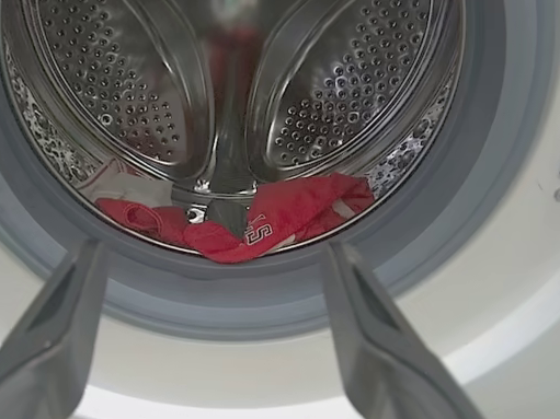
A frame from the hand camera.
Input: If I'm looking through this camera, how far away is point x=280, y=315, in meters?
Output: 0.350 meters
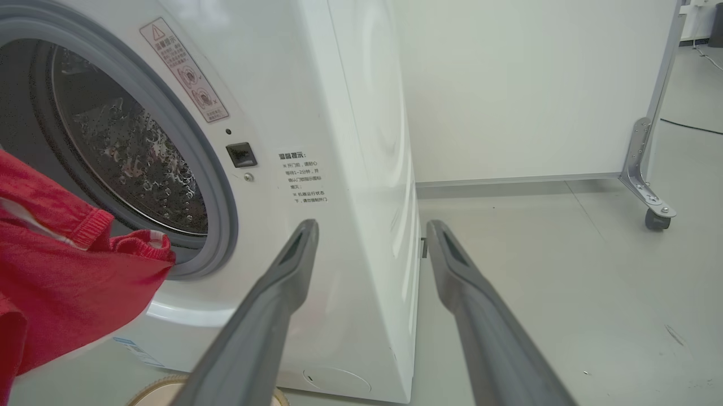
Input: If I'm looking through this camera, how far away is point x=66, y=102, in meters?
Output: 0.373 meters
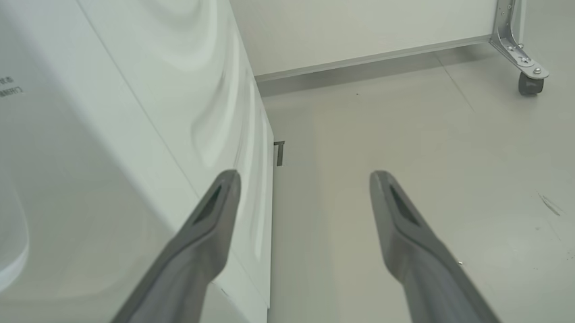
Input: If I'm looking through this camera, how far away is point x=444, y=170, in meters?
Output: 0.624 meters
